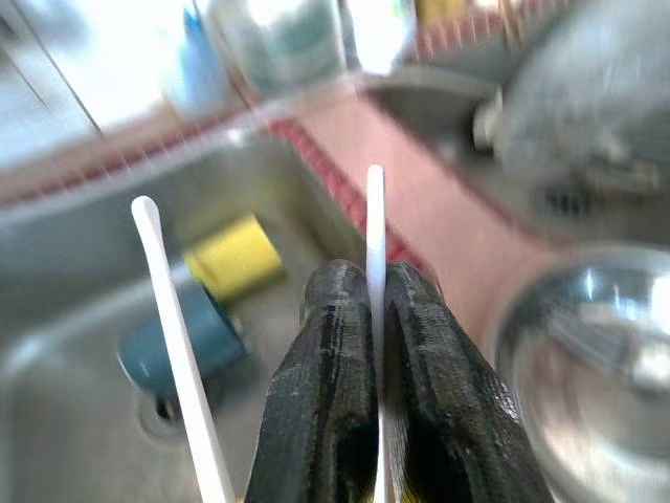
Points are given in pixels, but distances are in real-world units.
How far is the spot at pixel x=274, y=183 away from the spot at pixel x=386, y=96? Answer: 15.0 cm
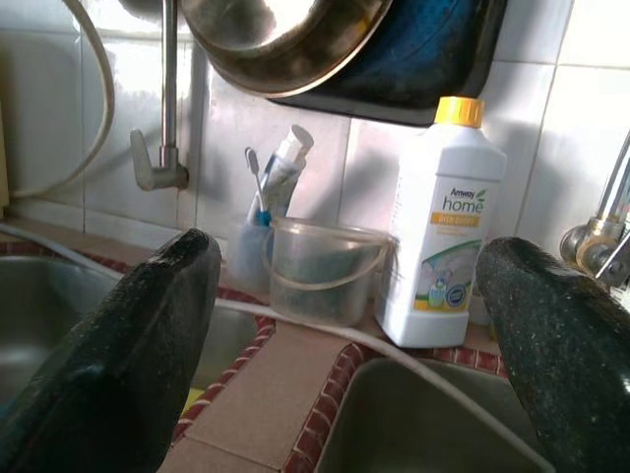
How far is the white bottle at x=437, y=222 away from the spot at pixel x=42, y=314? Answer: 49.1 cm
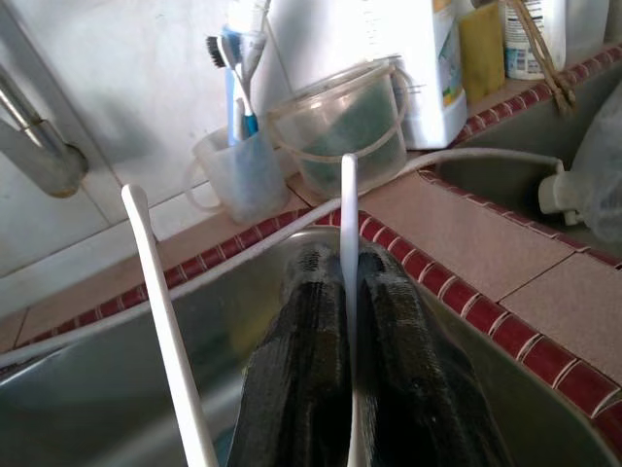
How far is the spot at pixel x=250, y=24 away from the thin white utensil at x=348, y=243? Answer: 25.4 cm
